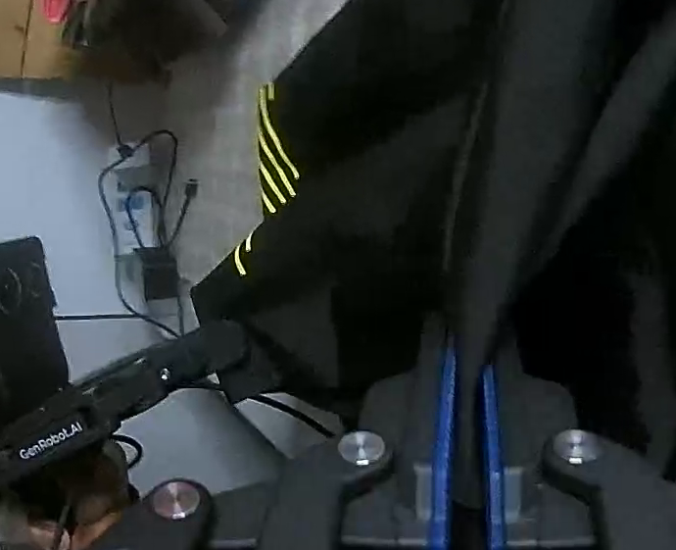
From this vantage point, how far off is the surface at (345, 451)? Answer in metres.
0.084 metres.
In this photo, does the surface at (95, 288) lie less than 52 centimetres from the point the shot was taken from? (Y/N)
N.
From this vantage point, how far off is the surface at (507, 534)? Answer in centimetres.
6.9 centimetres.
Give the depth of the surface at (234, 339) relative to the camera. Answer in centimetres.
25.1 centimetres.
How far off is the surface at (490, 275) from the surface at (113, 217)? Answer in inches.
25.3 inches.
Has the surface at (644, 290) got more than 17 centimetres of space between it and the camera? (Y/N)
N.
